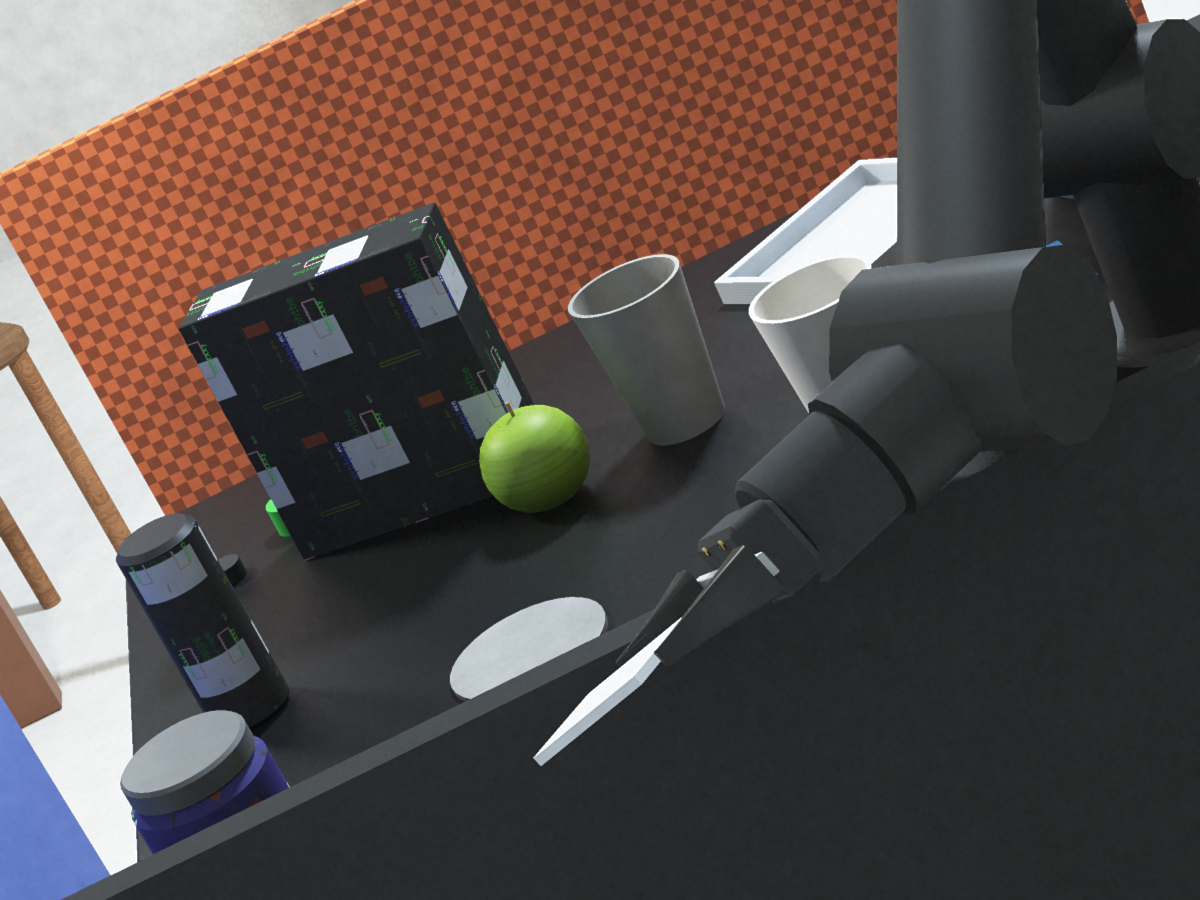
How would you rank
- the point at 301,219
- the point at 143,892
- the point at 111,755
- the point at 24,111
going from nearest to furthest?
the point at 143,892 < the point at 301,219 < the point at 111,755 < the point at 24,111

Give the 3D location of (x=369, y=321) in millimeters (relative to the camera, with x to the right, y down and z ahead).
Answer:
(-149, -83, 1719)

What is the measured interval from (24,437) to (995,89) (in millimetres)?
3332

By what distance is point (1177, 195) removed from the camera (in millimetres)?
1450

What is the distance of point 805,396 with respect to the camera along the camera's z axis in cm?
159.1

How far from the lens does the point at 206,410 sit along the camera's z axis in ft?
7.50

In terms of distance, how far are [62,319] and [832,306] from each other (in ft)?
2.97

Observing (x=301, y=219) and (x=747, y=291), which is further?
(x=301, y=219)

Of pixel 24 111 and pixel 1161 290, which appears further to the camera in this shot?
pixel 24 111

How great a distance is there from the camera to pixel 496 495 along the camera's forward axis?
5.575 ft

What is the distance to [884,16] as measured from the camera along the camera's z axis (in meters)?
2.27

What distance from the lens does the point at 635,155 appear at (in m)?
2.28

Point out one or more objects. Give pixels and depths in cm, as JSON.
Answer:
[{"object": "tile", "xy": [604, 698], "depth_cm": 110.4}, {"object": "box", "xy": [359, 379], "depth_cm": 173.9}]

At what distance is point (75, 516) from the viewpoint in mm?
3923

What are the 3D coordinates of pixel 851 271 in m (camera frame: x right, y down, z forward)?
(0.152, -0.108, 1.603)

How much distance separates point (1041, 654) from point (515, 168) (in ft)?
3.58

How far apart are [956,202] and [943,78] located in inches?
2.94

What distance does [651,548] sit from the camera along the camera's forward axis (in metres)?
1.60
